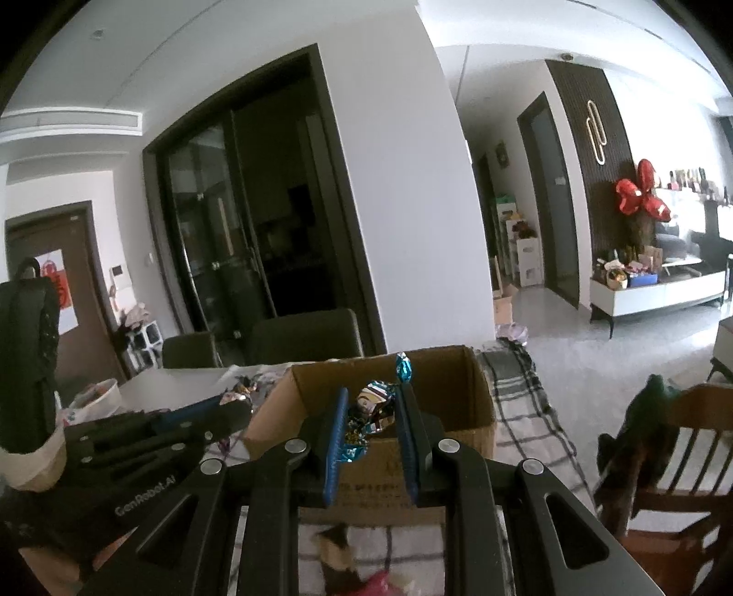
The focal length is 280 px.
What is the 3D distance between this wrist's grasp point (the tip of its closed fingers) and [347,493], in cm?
16.7

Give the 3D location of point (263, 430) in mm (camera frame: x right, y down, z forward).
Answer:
(-113, 120, 264)

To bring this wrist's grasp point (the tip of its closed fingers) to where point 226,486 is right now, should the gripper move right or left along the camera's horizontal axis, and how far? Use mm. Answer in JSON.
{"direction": "left", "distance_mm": 41}

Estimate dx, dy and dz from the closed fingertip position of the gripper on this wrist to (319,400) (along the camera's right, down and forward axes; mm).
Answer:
(-71, 77, 236)

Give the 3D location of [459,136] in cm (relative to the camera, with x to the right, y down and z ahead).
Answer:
(41.8, -84.4, 109.0)

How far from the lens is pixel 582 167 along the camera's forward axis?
151.6 cm

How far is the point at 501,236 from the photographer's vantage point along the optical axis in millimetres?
3427

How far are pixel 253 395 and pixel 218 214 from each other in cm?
147.1

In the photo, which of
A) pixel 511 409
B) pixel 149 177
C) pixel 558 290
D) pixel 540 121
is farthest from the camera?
pixel 558 290

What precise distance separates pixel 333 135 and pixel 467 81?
74.86 inches

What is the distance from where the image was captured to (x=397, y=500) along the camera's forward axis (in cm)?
22.4

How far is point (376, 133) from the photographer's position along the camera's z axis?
45.34 inches

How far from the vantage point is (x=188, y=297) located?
5.900 feet

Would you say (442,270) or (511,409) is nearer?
(511,409)

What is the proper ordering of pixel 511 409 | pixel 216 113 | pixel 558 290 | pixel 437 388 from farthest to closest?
1. pixel 558 290
2. pixel 216 113
3. pixel 511 409
4. pixel 437 388

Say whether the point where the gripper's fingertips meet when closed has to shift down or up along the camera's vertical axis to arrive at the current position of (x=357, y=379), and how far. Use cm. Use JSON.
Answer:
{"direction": "down", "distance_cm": 4.2}

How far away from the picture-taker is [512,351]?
0.523 metres

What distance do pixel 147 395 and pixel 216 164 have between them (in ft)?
4.838

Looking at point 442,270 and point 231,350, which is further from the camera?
point 231,350

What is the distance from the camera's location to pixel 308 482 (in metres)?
0.066

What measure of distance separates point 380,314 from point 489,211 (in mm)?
3076

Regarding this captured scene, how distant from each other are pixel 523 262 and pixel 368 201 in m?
2.562

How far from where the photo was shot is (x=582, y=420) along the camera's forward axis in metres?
1.054

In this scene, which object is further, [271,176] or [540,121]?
[540,121]

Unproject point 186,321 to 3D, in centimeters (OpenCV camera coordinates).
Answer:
(-140.1, 4.4, 182.6)

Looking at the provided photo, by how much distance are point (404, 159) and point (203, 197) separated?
133.5 cm

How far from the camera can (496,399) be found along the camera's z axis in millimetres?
419
